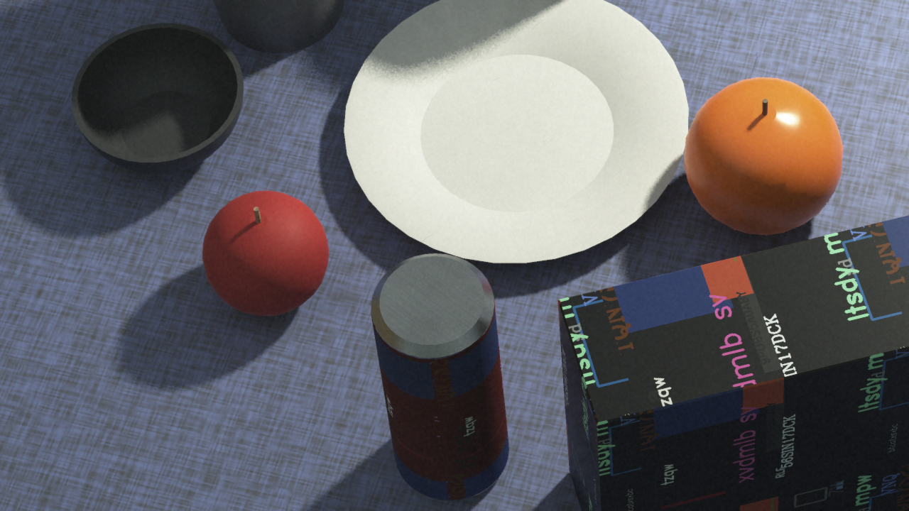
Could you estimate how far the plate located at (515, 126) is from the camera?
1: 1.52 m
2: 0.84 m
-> 1
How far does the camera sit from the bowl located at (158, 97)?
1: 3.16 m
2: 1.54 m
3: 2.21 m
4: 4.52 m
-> 2
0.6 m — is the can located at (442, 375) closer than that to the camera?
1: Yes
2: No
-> 2
